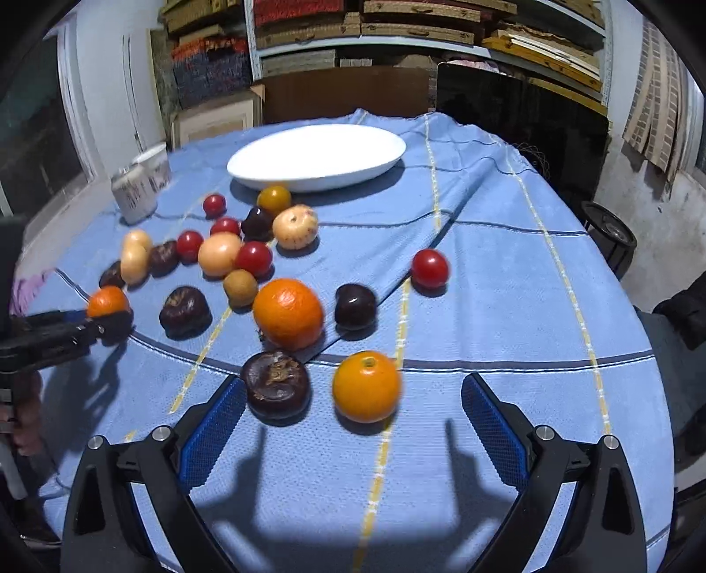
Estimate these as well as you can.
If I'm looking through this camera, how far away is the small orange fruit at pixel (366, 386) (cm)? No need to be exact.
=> 12cm
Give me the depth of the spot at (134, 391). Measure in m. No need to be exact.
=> 0.15m
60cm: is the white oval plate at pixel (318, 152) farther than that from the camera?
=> no
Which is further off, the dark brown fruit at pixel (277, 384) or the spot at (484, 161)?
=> the spot at (484, 161)
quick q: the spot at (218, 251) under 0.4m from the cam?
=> yes
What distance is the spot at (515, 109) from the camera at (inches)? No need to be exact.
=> 34in
